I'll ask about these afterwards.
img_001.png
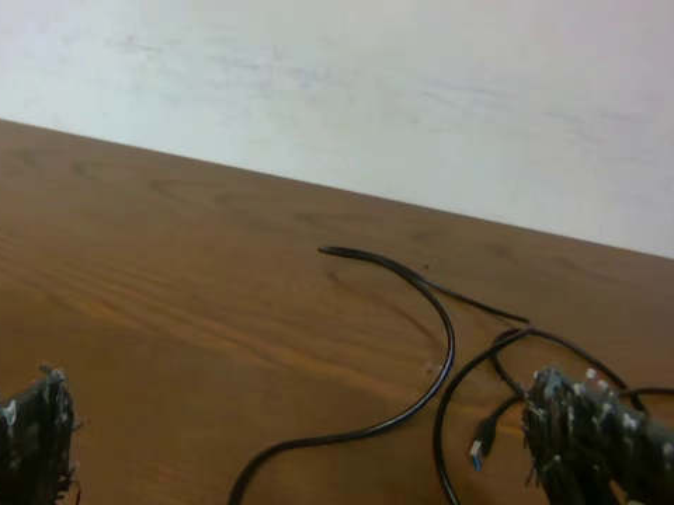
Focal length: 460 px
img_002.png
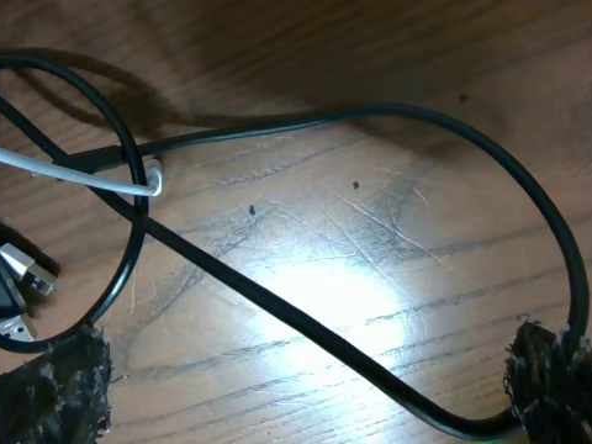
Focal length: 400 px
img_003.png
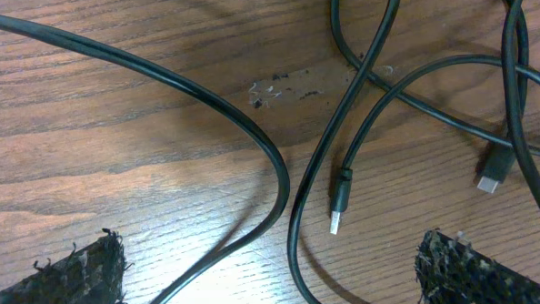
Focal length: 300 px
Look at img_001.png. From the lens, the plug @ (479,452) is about 29.6 centimetres away.
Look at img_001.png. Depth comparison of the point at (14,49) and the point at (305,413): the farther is the point at (14,49).
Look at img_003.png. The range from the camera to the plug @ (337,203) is 16.1 centimetres.
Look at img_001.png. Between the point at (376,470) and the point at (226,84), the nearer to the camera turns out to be the point at (376,470).
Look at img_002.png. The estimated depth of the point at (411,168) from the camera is 16.0 centimetres.
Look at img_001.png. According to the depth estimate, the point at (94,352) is 30.4 centimetres from the camera.
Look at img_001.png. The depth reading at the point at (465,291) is 45.5 centimetres.
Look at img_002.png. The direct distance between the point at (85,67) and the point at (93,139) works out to 2.8 centimetres.
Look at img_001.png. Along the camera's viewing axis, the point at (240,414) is 28.6 centimetres out.
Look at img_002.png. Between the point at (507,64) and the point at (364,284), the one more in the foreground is the point at (507,64).
